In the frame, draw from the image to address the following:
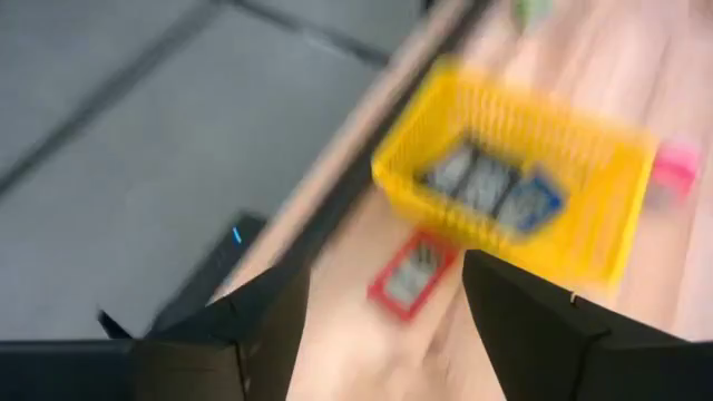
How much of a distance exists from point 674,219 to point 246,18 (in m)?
1.705

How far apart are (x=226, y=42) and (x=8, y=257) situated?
1065mm

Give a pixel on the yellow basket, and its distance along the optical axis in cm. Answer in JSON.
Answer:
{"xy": [585, 228], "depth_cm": 24.9}

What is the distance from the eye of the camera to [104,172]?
1.214 metres

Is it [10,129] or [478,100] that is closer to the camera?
[478,100]

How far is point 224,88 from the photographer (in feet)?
4.493

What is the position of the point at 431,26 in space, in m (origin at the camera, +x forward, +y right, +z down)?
(0.356, 0.072, -0.177)

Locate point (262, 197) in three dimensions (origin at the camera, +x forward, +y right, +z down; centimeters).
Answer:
(114.3, -30.7, -2.0)

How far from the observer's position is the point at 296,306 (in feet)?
0.292

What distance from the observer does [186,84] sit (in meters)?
1.392

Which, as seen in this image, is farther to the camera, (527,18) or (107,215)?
(107,215)

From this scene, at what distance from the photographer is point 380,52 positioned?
143.4cm

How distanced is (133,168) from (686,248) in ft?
4.577

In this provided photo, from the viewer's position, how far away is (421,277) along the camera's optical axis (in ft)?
0.799

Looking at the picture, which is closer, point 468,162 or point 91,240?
point 468,162

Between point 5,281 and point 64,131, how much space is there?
558 millimetres

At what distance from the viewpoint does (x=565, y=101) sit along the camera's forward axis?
32.3cm

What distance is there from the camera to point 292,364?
8.9 cm
